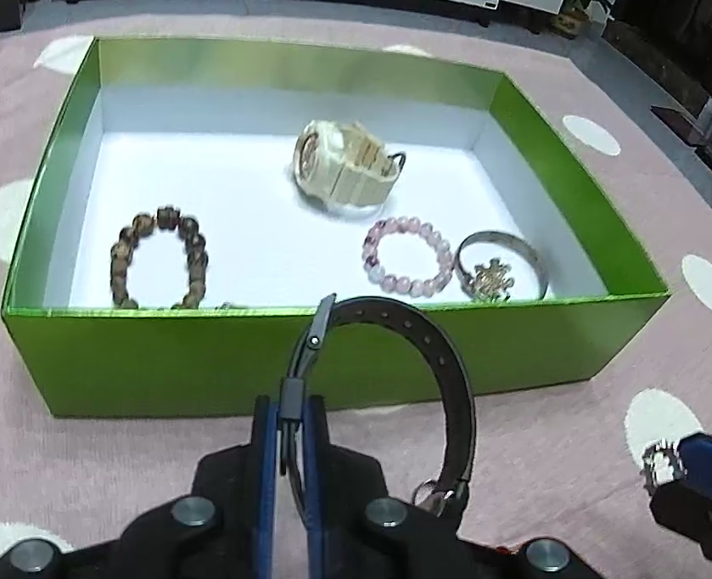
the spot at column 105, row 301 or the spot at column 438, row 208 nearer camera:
The spot at column 105, row 301.
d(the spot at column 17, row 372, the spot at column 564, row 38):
274.8 cm.
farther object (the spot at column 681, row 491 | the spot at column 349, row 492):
The spot at column 681, row 491.
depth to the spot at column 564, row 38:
228.0 cm.
